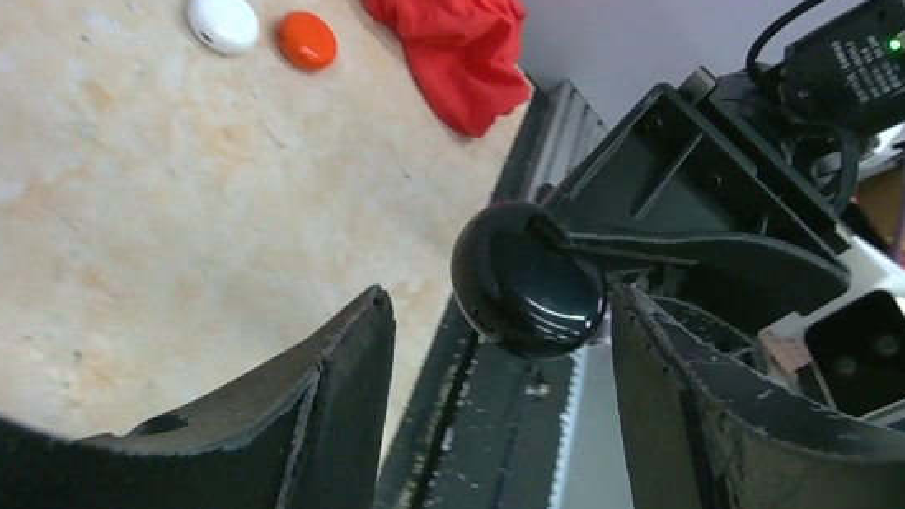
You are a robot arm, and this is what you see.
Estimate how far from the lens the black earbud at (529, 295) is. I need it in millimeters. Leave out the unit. 176
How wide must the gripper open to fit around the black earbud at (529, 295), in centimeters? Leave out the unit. 4.6
